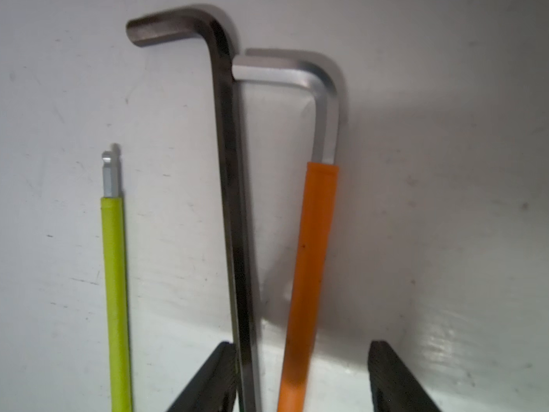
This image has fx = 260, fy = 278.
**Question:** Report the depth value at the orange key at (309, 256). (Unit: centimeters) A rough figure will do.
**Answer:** 9 cm

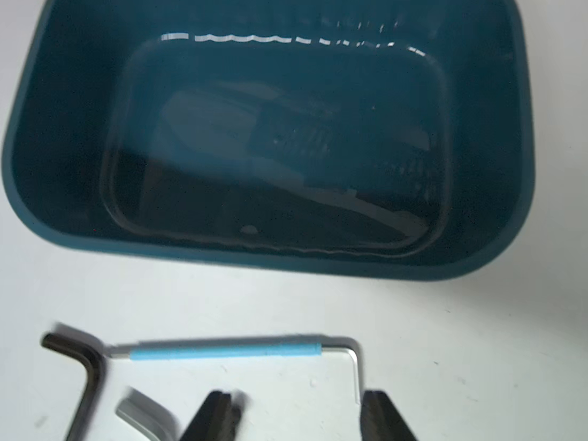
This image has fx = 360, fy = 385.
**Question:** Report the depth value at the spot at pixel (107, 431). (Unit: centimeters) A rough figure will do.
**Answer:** 20 cm

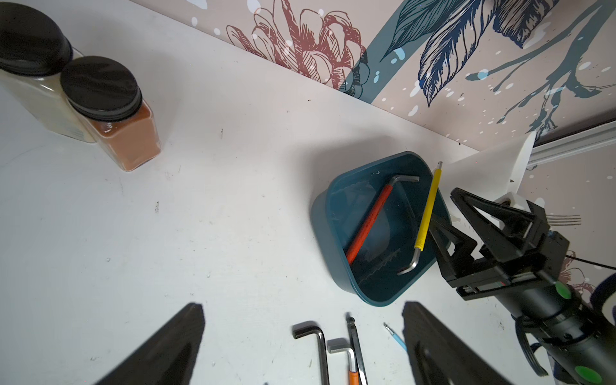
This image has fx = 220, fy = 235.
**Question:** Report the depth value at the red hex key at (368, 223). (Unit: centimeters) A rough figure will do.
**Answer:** 35 cm

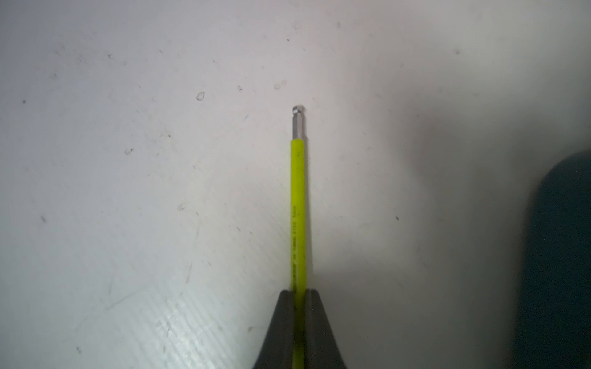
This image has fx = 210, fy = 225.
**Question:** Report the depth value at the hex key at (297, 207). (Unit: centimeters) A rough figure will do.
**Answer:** 9 cm

